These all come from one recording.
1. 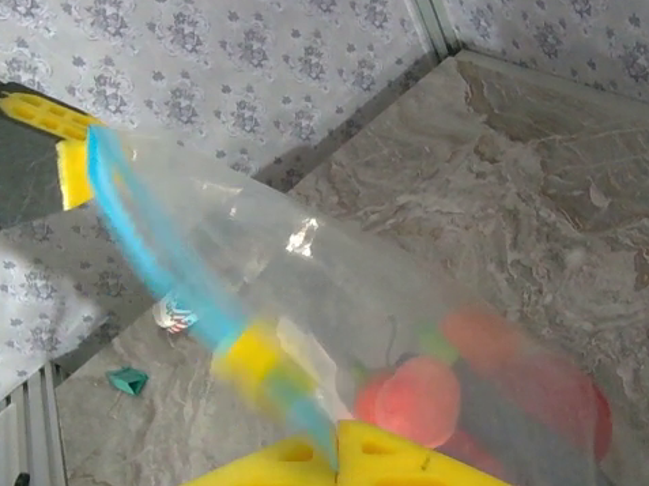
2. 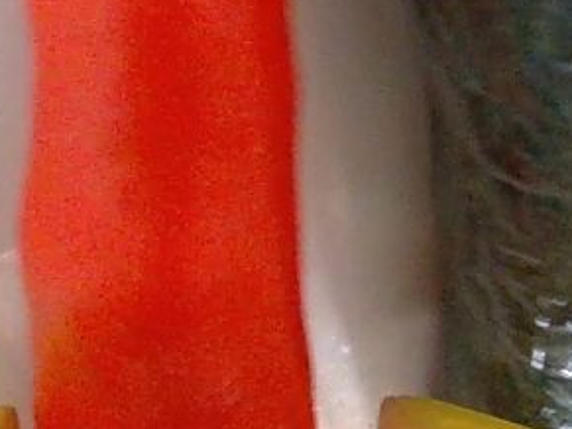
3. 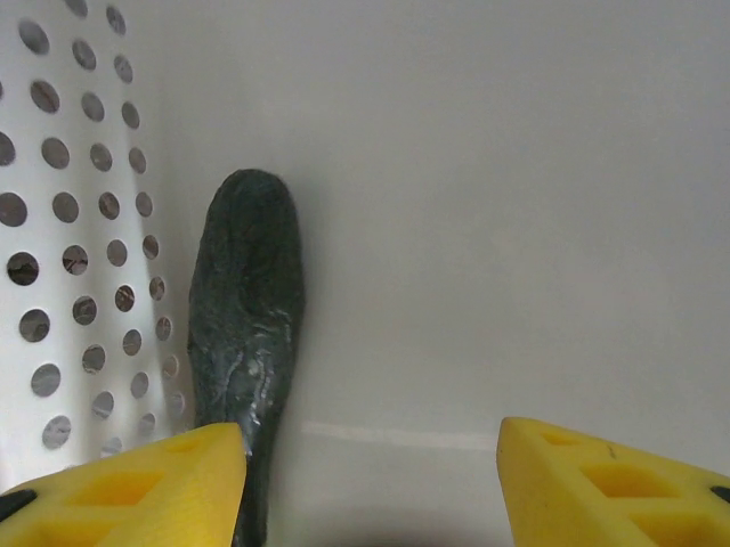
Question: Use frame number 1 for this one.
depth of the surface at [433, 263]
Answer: 53.1 cm

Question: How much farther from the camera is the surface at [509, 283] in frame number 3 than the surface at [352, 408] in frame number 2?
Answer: 3.2 cm

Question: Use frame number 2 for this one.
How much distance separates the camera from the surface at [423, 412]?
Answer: 8.9 cm

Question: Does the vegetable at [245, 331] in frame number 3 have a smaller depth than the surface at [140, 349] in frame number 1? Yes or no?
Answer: yes

